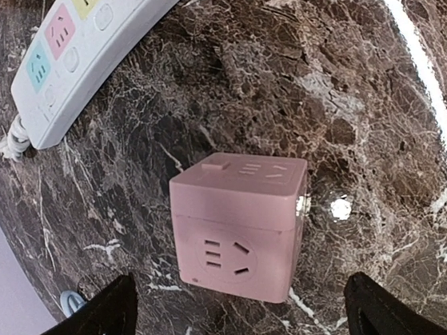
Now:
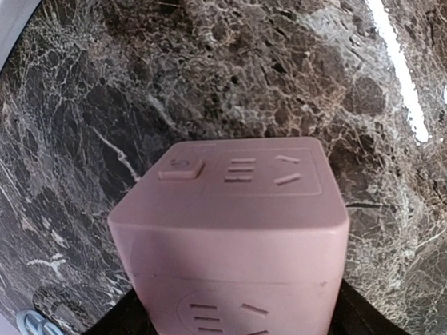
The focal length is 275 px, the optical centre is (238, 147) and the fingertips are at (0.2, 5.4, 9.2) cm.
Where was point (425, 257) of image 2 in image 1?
[402, 263]
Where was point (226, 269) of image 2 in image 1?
[228, 214]
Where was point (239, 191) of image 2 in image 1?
[244, 178]
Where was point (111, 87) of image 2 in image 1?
[175, 118]
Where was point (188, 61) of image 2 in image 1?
[226, 105]
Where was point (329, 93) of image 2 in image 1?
[315, 129]
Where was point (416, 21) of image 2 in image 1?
[378, 77]
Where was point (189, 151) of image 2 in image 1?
[221, 157]
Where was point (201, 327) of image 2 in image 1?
[208, 261]
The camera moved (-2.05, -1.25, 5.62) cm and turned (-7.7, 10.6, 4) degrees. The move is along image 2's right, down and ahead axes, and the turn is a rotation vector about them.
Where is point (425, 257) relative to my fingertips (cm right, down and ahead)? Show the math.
Match in image 1: (402, 263)
Lens distortion: too large to triangulate
Depth by eye ≈ 12.0 cm
Right of the camera ≈ 10.4 cm
Down from the camera ≈ 6.1 cm
Offset = (right, down, depth) - fingertips = (10.4, 6.1, 12.0) - (0.2, 5.4, 9.2) = (10.2, 0.7, 2.8) cm
Between the fingers? no
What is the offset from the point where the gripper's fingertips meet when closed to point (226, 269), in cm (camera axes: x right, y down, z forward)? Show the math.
Match in image 1: (228, 214)
Lens distortion: small
With the camera's turn undone = (228, 214) rotated by (7.7, -10.6, -4) degrees = (180, 179)
Shift in y = 179 - 269 = -90 px
Pixels from centre = 179 - 147 = 32 px
Depth = (focal length × move down - pixels from centre × move ahead) / shift = (275 × (-1.25) - 32 × 5.62) / (-90) = (-343.75 - 179.84) / (-90) = -523.59 / (-90) = 5.8 cm
Right of the camera ≈ -0.3 cm
Down from the camera ≈ 2.8 cm
Offset = (right, down, depth) - fingertips = (-0.3, 2.8, 5.8) - (0.2, 5.4, 9.2) = (-0.5, -2.6, -3.4) cm
Between the fingers? no
